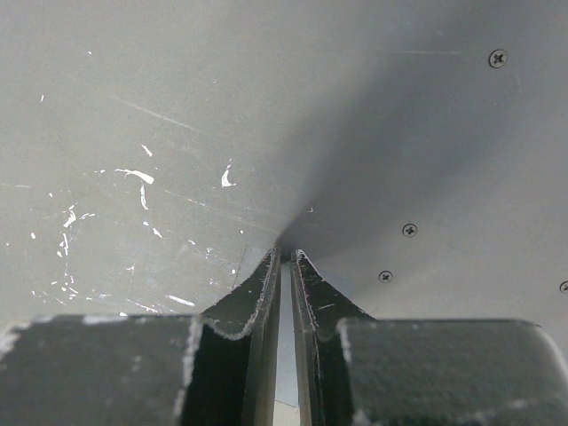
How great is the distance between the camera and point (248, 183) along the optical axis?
6.07 inches

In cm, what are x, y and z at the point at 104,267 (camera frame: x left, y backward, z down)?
(9.4, -17.7, 2.7)

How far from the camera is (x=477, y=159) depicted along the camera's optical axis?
141mm

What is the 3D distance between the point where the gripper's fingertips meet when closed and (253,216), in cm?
2.4

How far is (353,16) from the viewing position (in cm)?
12.7

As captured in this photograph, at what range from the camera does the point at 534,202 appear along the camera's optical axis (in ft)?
0.479

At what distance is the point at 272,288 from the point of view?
0.114 m

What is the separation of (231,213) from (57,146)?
84 mm

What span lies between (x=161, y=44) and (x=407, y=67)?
9.7cm

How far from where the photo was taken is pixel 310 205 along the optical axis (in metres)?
0.155

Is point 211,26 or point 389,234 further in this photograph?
point 389,234

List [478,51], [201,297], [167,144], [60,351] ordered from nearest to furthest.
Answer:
[60,351]
[478,51]
[167,144]
[201,297]

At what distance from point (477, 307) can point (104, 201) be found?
0.186 meters

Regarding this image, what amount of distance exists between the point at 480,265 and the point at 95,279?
190 millimetres

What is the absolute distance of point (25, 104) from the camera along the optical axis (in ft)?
0.489

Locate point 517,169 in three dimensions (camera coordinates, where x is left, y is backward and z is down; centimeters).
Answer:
(-9.5, -14.2, -1.9)

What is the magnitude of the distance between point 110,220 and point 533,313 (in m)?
0.208

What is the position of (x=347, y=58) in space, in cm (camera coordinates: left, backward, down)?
(-2.3, -13.2, -6.0)

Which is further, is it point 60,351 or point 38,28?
point 38,28

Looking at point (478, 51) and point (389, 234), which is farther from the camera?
point (389, 234)

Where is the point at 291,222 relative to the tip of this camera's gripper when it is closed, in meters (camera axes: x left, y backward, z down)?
(-0.003, -0.010, -0.014)

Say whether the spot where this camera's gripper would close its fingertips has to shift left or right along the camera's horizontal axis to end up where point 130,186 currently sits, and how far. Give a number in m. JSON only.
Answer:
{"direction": "left", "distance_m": 0.072}

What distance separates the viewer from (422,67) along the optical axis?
0.131 m

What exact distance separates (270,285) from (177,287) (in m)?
0.087

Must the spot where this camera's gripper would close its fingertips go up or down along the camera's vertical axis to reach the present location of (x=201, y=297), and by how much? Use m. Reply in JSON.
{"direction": "down", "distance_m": 0.026}

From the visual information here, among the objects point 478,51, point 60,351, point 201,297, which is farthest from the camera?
point 201,297

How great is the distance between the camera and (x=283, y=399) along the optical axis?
0.626ft
